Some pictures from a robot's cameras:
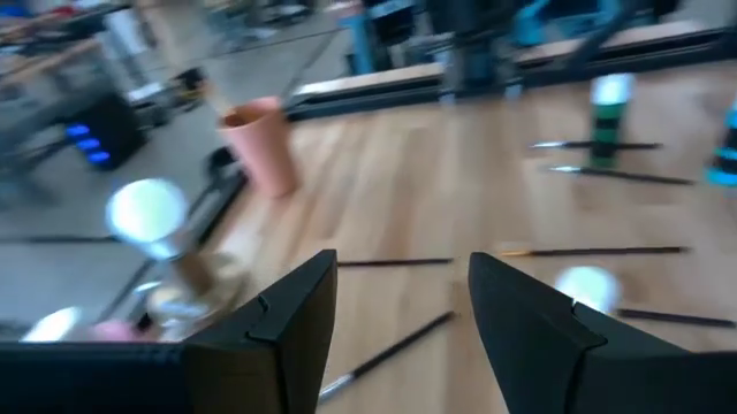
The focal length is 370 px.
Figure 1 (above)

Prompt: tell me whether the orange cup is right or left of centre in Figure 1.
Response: left

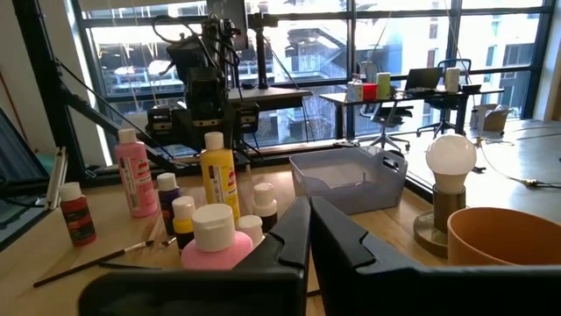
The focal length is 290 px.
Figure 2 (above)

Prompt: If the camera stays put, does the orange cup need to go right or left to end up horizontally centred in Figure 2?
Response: left

